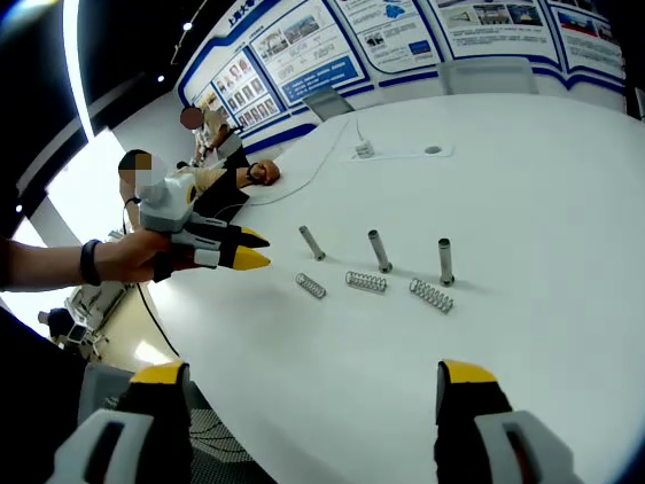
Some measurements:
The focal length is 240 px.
the spot at pixel (371, 54) minus the spot at pixel (332, 375) depth	1450 mm
straight-line distance the spot at pixel (332, 375) to the spot at pixel (258, 211)	480 mm
distance between the spot at pixel (273, 106) and the spot at pixel (179, 317)	3019 mm
the spot at pixel (233, 149) distance from viewpoint	2290 mm
